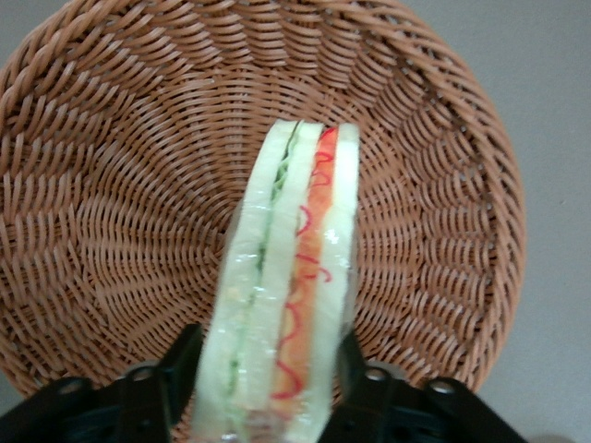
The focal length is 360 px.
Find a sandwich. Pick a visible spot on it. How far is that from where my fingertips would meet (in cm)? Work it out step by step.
Where the fingertips would meet: pixel (271, 341), depth: about 16.3 cm
Sandwich: pixel (282, 295), depth: about 14.1 cm
Ahead = object depth - fingertip depth = 14.1 - 16.3 = -2.2 cm
Right of the fingertips: about 0.6 cm
Down from the fingertips: about -2.5 cm
Total distance = sqrt(ahead^2 + right^2 + down^2) = sqrt((-2.2)^2 + 0.6^2 + (-2.5)^2) = 3.4 cm
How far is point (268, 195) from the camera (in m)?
0.165
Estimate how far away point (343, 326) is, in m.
0.144
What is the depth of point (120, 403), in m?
0.100
